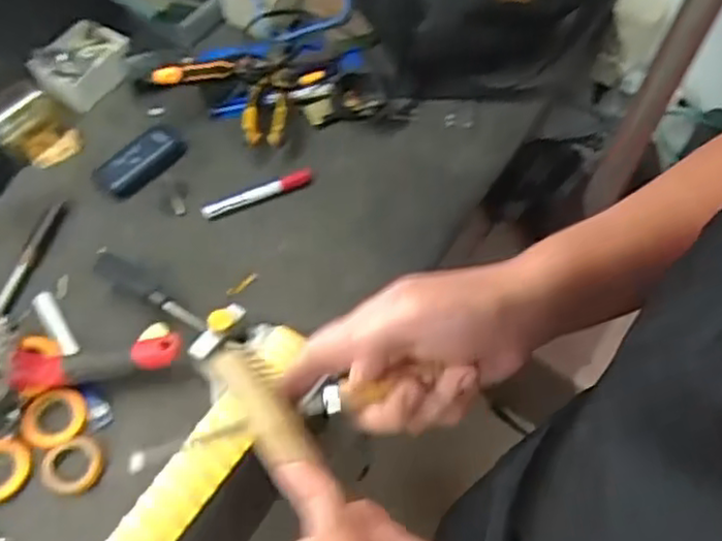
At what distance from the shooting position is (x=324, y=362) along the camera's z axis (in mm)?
433

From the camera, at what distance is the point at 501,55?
95.2 centimetres

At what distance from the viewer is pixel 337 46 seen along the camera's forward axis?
987 mm

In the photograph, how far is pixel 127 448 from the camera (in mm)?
756

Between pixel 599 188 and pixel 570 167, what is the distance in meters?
0.24

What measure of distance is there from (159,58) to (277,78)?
0.16m

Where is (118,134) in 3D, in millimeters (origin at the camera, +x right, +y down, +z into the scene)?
(-319, -180, 966)

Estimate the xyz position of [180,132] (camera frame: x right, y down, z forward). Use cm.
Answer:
(-22.9, -17.6, 92.5)

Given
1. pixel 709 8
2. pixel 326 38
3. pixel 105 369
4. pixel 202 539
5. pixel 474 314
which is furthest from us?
pixel 326 38

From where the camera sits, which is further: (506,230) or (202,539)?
(506,230)

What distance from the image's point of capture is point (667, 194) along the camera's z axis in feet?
1.51

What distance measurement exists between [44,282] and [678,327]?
2.433 ft

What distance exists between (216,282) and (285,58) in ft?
1.06

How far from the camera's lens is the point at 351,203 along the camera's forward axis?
892mm

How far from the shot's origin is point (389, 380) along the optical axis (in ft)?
1.42

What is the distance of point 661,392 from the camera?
0.860ft

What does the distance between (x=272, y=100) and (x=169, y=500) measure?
0.51m

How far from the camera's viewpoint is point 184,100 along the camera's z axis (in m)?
0.93

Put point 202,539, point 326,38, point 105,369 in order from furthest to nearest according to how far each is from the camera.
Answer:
point 326,38 → point 105,369 → point 202,539

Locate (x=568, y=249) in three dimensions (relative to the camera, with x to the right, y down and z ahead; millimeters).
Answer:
(133, -14, 446)

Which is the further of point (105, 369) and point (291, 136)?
point (291, 136)

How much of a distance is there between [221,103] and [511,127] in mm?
385

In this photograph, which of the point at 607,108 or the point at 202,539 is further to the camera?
the point at 607,108
